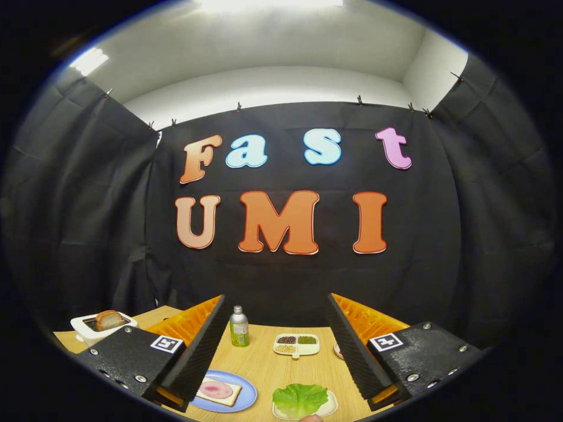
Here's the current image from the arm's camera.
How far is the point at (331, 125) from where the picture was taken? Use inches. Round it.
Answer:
About 37 in.
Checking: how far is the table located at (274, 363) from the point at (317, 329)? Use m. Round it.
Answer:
About 0.30 m.
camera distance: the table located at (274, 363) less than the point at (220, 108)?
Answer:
Yes.
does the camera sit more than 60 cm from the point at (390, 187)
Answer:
Yes.
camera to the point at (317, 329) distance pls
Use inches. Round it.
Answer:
About 26 in.
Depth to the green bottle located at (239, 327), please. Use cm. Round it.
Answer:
About 50 cm.
